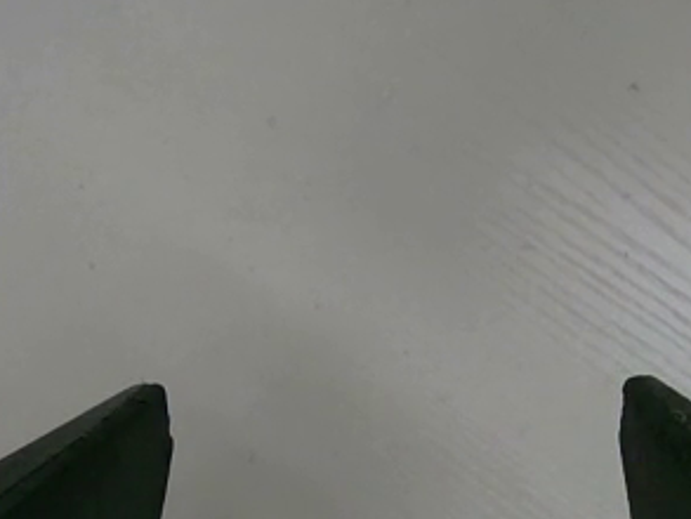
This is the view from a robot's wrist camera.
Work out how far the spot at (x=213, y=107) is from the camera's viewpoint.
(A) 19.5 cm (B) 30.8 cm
B

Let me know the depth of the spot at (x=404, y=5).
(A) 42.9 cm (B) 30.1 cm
B

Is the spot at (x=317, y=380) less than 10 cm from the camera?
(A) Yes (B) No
B

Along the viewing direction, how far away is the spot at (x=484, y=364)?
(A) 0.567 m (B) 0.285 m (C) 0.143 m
B

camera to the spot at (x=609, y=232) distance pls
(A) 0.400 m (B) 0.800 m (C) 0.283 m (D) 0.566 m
C

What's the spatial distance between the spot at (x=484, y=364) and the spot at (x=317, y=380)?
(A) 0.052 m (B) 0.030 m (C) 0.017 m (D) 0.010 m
A

